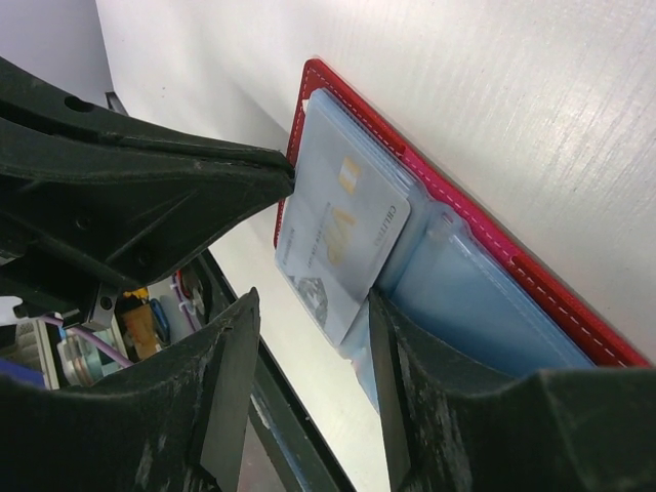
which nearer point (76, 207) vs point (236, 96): point (76, 207)
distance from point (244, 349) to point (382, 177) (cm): 6.6
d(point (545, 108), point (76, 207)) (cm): 15.6
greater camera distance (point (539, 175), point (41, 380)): point (41, 380)
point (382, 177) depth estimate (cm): 12.1
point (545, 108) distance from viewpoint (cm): 8.4
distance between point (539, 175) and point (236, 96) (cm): 17.0
